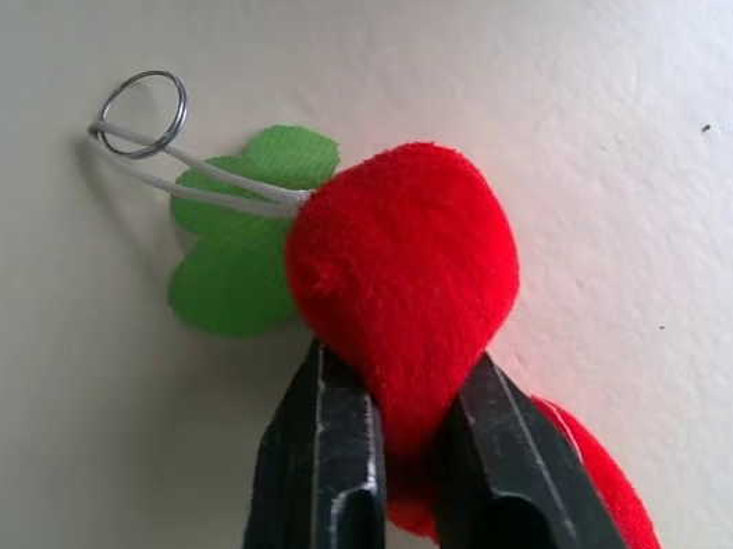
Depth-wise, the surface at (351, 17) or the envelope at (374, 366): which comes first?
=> no envelope in view
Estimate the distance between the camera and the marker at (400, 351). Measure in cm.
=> marker not visible
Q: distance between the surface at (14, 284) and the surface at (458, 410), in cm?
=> 9.7 cm
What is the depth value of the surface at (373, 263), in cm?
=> 7.1 cm
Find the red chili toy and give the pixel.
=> (409, 270)
